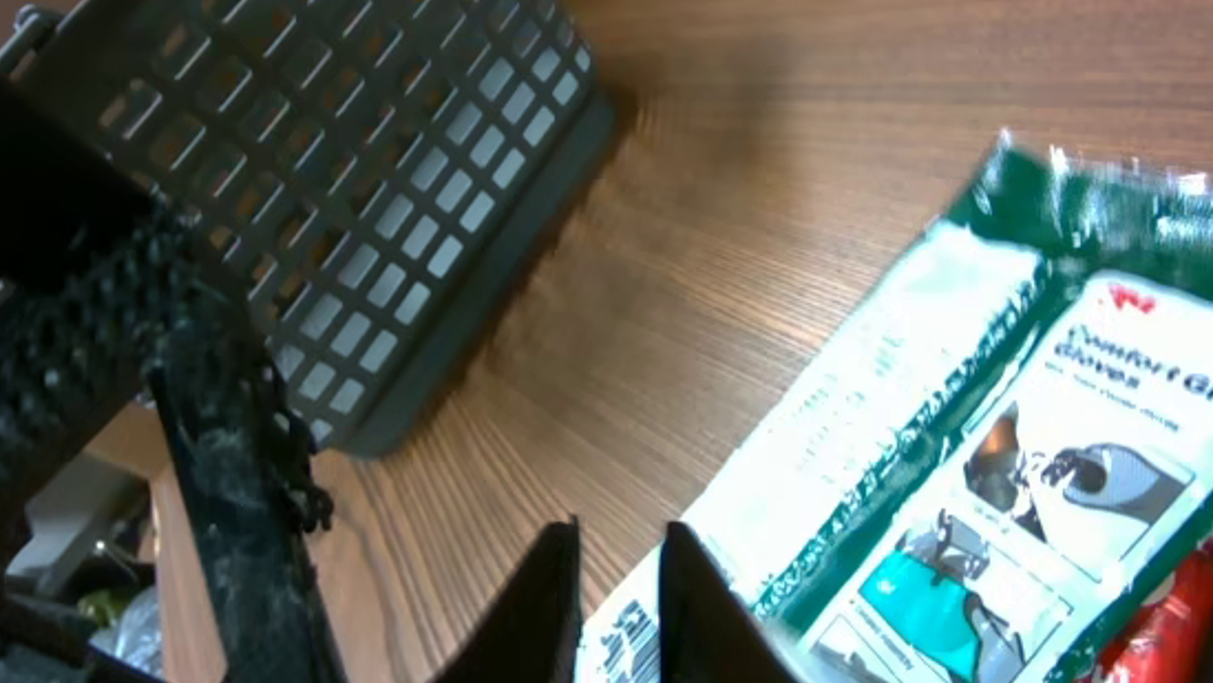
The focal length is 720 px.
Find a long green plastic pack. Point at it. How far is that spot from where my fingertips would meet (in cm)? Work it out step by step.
Where the fingertips would meet: at (616, 555), depth ~ 9.5 cm
Long green plastic pack: at (1063, 390), depth ~ 22.0 cm
Ahead = object depth - fingertip depth = 22.0 - 9.5 = 12.5 cm
Right of the fingertips ~ 13.8 cm
Down from the fingertips ~ -0.5 cm
Distance = sqrt(ahead**2 + right**2 + down**2) = sqrt(12.5**2 + 13.8**2 + (-0.5)**2) = 18.6 cm
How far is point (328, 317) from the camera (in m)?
0.419
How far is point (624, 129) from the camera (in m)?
0.517
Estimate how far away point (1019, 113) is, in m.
0.315
